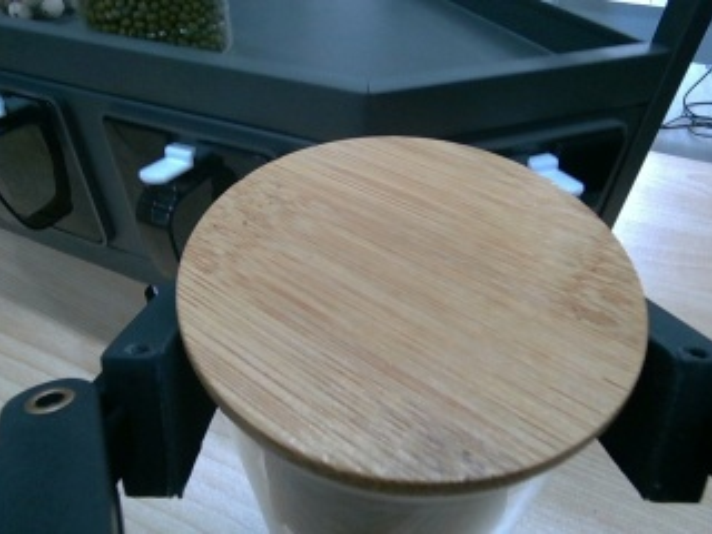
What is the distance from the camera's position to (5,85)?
20.4cm

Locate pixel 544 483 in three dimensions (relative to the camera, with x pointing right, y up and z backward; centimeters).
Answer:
(8.2, -9.5, -21.2)

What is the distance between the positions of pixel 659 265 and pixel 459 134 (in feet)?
0.727

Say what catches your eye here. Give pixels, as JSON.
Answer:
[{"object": "round bamboo lid", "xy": [412, 301]}]

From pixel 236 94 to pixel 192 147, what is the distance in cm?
3.0

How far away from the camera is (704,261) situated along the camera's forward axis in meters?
0.317

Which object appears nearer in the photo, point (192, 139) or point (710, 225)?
point (192, 139)

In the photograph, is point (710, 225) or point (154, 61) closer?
point (154, 61)

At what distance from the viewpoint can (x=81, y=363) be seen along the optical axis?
251mm

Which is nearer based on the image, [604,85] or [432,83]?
[432,83]

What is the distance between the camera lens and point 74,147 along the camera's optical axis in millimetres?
210

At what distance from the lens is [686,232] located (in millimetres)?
338

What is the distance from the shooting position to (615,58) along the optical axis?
0.173 metres

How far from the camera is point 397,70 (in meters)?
0.211

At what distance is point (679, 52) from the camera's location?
18.1 centimetres

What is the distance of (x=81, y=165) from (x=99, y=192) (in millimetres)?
17

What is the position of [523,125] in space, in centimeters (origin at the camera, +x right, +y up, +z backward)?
(6.1, 5.2, -17.7)

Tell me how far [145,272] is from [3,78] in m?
0.109
